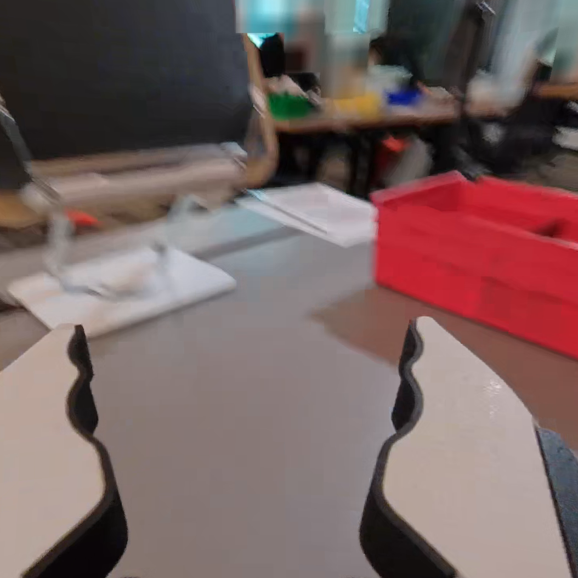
the red bin seen at (521, 262) depth (from camera): 45 cm
the grey table seen at (236, 428) z-depth: 32 cm
depth at the spot at (188, 96): 45 cm
closer one (the spot at (547, 262), the spot at (225, 487)): The spot at (225, 487)
nearer to lens (the spot at (16, 245) / the spot at (435, 544)): The spot at (435, 544)
the spot at (44, 340) vs the spot at (169, 395) farther: The spot at (169, 395)
